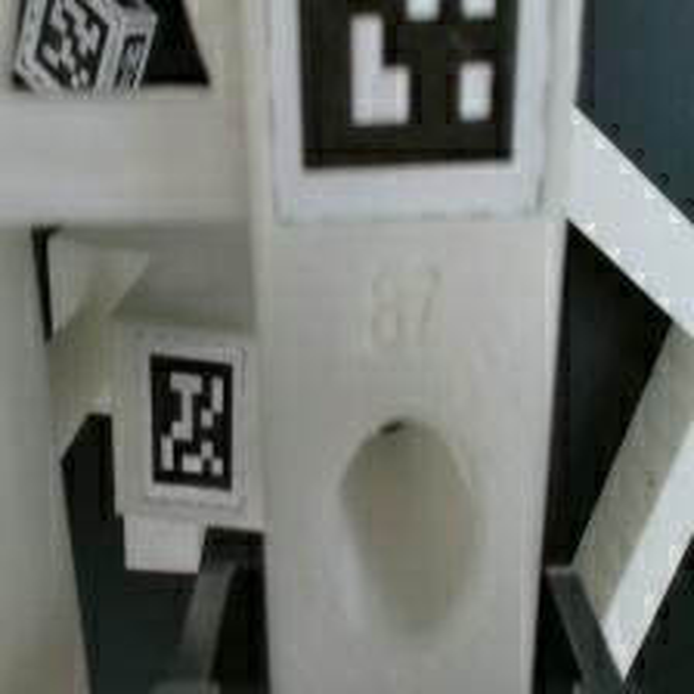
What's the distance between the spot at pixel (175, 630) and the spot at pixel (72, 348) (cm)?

Looks like 14.8 cm.

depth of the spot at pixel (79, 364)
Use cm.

Roughly 13.5 cm from the viewpoint.

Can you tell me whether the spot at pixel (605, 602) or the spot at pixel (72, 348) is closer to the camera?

Pretty sure it's the spot at pixel (72, 348).

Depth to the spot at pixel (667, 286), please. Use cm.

20.0 cm.

